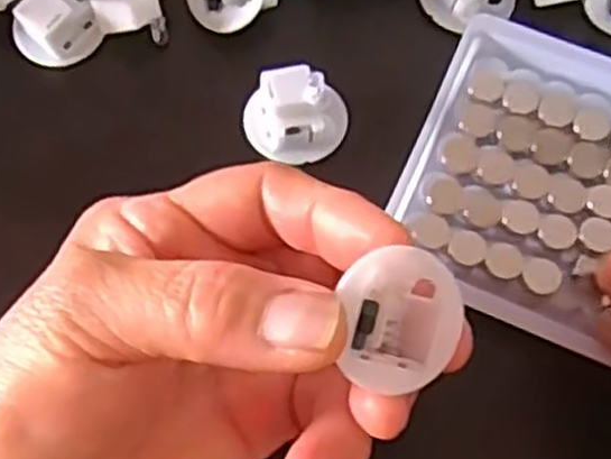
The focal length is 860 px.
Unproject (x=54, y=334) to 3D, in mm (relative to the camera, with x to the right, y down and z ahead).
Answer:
(-57, 24, 192)

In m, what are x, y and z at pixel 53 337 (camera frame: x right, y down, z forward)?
(-0.057, 0.024, 0.192)

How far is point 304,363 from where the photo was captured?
0.18 meters

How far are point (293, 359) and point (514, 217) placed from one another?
0.11m

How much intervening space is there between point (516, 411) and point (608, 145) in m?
0.10

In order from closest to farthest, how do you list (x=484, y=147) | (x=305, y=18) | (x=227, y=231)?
(x=227, y=231)
(x=484, y=147)
(x=305, y=18)

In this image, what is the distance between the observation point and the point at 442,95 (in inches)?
11.27

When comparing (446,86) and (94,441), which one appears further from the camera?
(446,86)

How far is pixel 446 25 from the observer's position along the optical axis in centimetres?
30.1

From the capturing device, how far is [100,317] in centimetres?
19.1

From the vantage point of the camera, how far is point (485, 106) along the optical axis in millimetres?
281

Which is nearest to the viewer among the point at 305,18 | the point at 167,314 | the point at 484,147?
the point at 167,314

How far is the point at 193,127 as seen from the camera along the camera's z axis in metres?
0.31

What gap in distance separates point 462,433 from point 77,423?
6.28 inches

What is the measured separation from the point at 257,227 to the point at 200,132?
93 mm

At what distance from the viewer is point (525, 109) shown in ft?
0.92

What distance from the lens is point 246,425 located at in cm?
22.9

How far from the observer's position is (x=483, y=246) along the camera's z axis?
0.26m

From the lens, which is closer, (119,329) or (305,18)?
(119,329)

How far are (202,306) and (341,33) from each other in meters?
0.16

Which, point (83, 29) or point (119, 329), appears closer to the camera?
point (119, 329)

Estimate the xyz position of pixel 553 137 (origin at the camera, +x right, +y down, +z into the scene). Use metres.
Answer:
(0.078, -0.029, 0.278)

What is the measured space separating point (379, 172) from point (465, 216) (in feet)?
0.10
